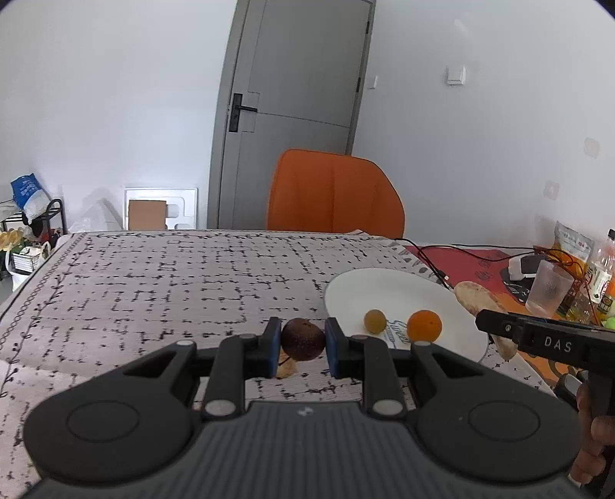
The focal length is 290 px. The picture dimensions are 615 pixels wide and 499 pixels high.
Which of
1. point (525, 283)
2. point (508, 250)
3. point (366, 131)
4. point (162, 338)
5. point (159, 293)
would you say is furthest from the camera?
point (366, 131)

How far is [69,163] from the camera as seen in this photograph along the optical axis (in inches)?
49.86

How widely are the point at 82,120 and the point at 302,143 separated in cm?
144.3

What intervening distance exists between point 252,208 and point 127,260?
1.445 m

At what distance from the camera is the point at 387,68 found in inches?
53.78

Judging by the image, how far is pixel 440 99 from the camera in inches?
40.79

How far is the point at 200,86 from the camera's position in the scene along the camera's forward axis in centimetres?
136.5

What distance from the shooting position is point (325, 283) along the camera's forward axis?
416 mm

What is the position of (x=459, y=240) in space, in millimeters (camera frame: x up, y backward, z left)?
(63, -1017, -615)

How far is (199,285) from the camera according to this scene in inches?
14.08

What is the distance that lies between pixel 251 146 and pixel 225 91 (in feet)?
1.244

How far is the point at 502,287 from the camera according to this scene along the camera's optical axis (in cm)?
53.1

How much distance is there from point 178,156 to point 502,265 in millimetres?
1673

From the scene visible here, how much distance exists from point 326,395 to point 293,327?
14.0 cm

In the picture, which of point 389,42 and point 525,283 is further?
point 389,42

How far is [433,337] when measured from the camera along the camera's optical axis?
0.295 metres

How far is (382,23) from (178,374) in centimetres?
205.4

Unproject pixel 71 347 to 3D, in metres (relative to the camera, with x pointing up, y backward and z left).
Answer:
(-0.092, -0.206, 0.235)

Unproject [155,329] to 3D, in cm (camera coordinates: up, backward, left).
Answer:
(-7.7, -26.5, 15.7)

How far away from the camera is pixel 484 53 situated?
2.444 ft

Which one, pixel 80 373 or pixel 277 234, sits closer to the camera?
pixel 80 373

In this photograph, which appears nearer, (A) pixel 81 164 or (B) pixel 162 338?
(B) pixel 162 338

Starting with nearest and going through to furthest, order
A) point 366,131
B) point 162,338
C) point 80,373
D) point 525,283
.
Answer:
point 80,373
point 162,338
point 525,283
point 366,131
